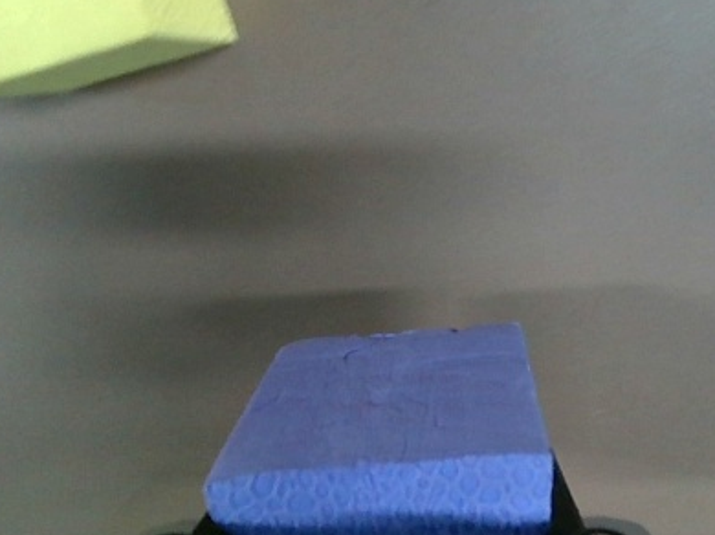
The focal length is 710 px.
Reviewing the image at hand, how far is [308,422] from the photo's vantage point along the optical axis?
13.7cm

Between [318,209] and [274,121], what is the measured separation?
0.03 m

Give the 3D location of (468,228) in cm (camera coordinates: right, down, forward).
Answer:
(3.9, -1.4, 24.3)

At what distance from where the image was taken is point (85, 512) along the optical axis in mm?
309

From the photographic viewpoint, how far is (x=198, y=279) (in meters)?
0.27

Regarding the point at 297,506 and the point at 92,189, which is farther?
the point at 92,189

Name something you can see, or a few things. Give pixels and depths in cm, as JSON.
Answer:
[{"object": "purple block", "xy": [382, 471], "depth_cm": 11.8}]

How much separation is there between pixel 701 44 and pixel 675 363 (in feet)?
0.36

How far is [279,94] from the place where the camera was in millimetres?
244

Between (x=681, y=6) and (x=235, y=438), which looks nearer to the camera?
(x=235, y=438)

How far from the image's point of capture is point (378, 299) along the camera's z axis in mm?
257

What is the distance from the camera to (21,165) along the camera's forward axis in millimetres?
272

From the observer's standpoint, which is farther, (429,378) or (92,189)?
(92,189)

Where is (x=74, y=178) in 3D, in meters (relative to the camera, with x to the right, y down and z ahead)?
(-0.101, -0.033, 0.269)

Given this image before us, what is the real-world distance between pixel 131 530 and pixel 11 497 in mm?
51

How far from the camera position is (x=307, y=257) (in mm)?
258

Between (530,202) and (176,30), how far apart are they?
0.12 m

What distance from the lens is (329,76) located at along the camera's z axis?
23.9 centimetres
